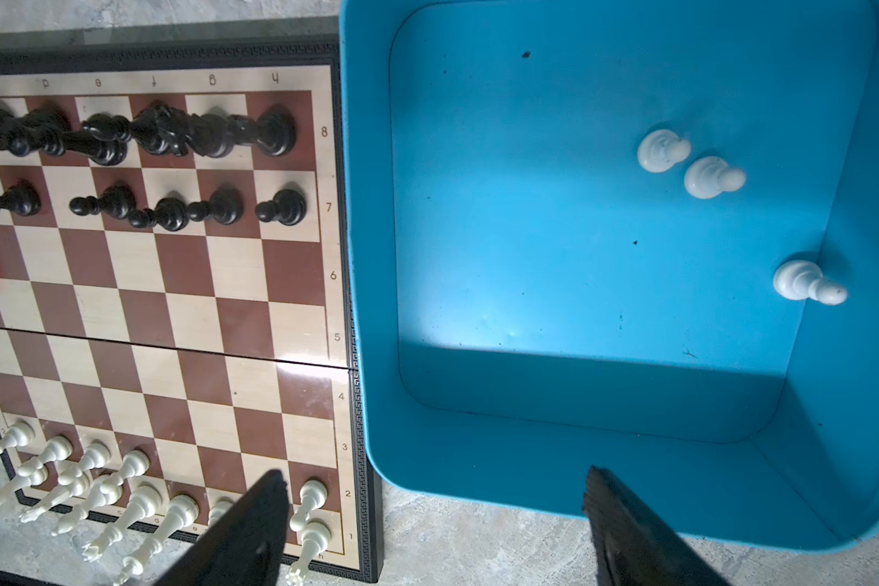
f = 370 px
Sliding the camera sideways to centre the white pawn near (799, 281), which way should it move, right or left?

right

Where, left or right, would the blue plastic tray near (578, 329) be in a left-right mirrored copy of the picture?

left

